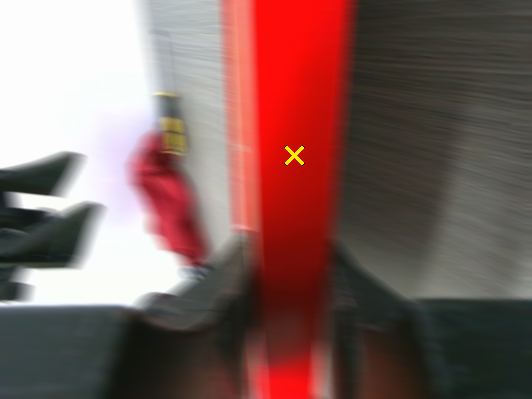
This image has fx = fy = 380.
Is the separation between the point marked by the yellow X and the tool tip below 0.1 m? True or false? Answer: true
